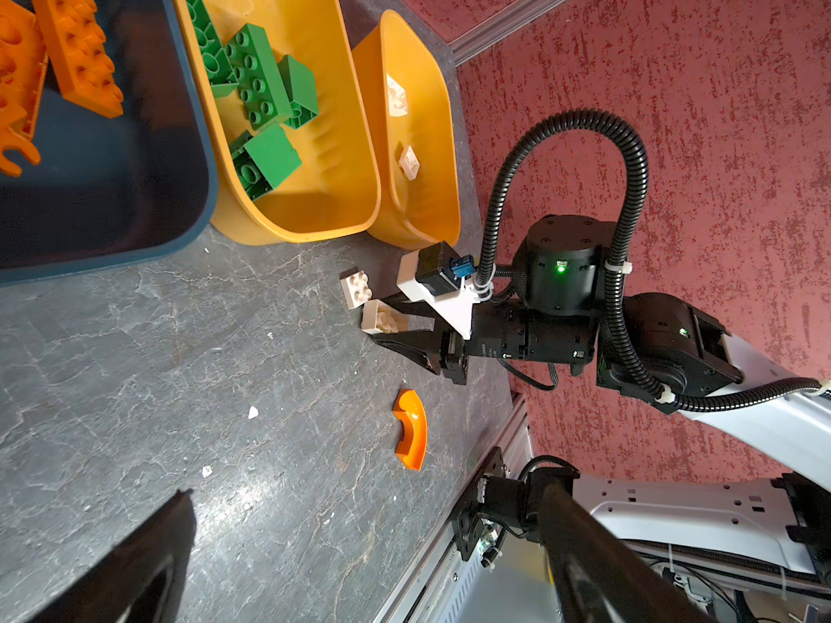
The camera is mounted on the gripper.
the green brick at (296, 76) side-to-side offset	left 6.1 cm
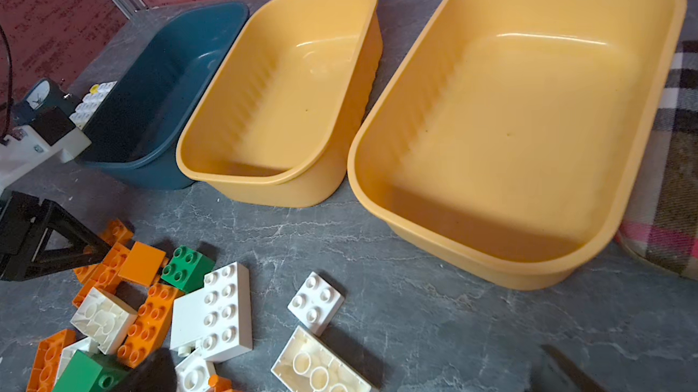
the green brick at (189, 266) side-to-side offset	left 14.1 cm
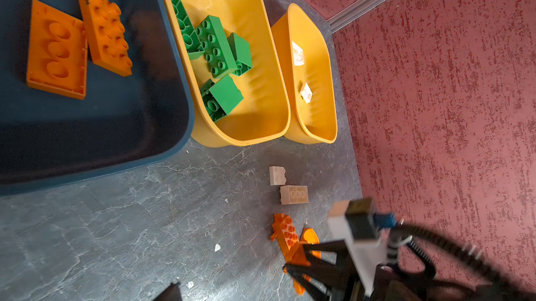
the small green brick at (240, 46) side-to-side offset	left 6.4 cm
